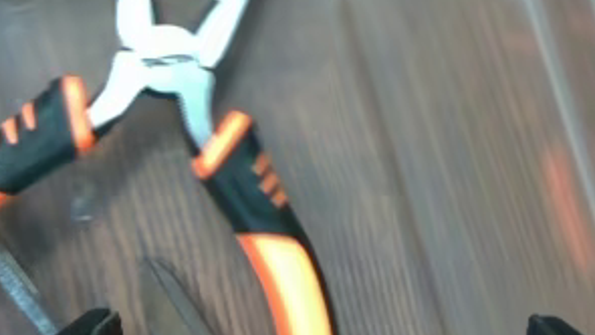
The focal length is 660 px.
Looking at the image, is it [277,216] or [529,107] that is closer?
[277,216]

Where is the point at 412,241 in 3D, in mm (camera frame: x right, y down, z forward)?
(31, 20, 179)

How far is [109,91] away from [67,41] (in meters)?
0.031

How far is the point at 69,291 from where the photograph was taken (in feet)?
0.552

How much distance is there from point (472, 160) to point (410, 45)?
36mm

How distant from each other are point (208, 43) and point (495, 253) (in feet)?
0.316

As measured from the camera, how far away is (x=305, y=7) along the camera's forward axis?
17.5 centimetres

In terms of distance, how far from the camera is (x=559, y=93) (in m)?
0.184

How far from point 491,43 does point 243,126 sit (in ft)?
0.258

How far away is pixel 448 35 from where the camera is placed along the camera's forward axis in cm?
18.0

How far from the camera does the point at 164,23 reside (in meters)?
0.170

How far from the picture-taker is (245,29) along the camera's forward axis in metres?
0.173

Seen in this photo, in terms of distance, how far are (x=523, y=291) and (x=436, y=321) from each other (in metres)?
0.026

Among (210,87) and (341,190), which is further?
(341,190)

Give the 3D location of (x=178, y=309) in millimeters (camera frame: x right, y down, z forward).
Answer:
(-30, 36, 171)

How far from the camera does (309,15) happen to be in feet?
0.575

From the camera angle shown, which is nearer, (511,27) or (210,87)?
(210,87)

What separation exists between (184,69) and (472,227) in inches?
3.51

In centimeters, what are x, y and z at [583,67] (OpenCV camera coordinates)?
(8.4, -2.9, 18.5)

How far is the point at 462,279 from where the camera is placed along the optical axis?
0.594 feet

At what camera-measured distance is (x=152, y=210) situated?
17.1 centimetres
